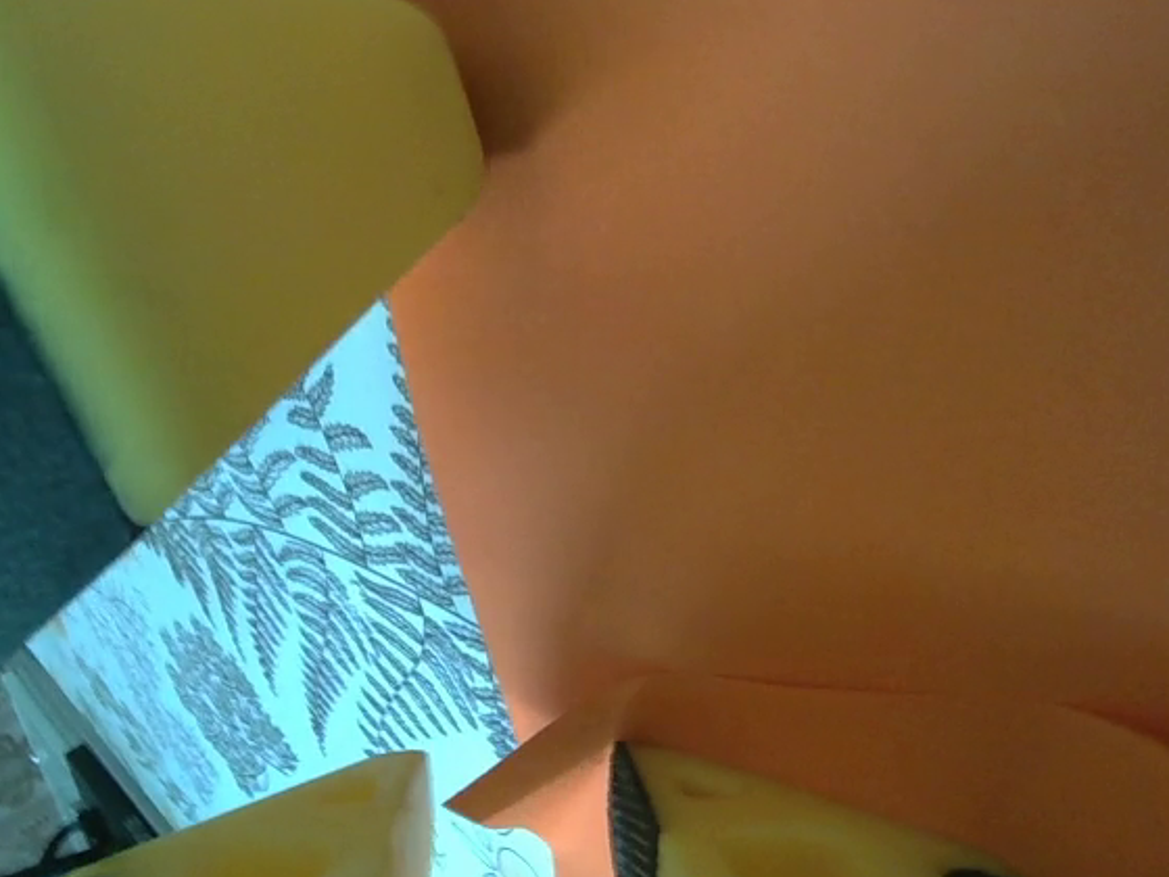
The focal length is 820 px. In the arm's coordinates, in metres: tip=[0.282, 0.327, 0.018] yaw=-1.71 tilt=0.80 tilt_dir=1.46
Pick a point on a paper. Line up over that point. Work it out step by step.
Paper: pixel (829, 347)
Spot straight below the gripper: (530, 784)
Error right in the image ≈ 0.024 m
Error up in the image ≈ 0.055 m
Image right, in the arm's axes = (cos(yaw), sin(yaw)) = (cos(-1.71), sin(-1.71)) = (-0.139, -0.990)
Image up, in the arm's axes = (-sin(yaw), cos(yaw)) = (0.990, -0.139)
Move = error right × image right + error up × image up = 0.024 × (-0.139, -0.990) + 0.055 × (0.990, -0.139) = (0.051, -0.031) m
Goal = tip + move = (0.282, 0.327) + (0.051, -0.031) = (0.333, 0.296) m
Distance to move = √(0.051² + (-0.031)²) = 0.060 m
Already lined up (within 0.02 m)? 0.060 ≥ 0.02, so no
